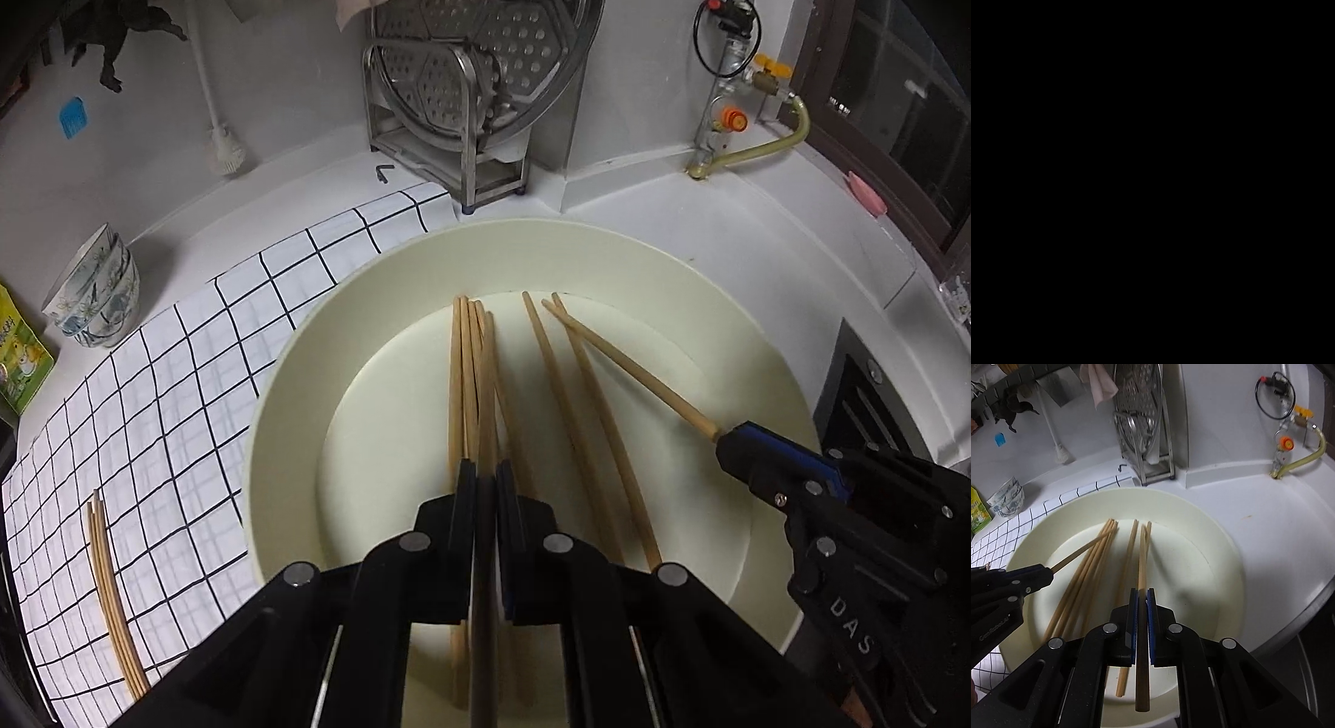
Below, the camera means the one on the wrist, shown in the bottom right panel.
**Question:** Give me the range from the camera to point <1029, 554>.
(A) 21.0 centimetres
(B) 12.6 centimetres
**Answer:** (A) 21.0 centimetres

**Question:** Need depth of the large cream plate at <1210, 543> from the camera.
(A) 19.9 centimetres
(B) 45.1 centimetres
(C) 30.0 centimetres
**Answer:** (A) 19.9 centimetres

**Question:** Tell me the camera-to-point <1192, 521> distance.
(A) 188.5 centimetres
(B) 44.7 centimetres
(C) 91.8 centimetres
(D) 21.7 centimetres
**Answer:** (D) 21.7 centimetres

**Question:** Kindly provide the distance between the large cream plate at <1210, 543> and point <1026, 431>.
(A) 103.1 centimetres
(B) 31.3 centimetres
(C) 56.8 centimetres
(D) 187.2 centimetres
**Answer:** (C) 56.8 centimetres

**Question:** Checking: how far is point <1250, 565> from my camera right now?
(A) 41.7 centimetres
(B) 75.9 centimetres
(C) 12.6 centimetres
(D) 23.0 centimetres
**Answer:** (D) 23.0 centimetres

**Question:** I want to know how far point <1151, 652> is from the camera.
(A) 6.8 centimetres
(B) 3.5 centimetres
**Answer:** (A) 6.8 centimetres

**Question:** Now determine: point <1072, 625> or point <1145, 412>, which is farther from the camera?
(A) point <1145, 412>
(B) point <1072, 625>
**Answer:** (A) point <1145, 412>

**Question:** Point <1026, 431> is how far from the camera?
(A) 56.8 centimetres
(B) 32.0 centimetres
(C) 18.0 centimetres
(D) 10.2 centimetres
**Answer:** (B) 32.0 centimetres

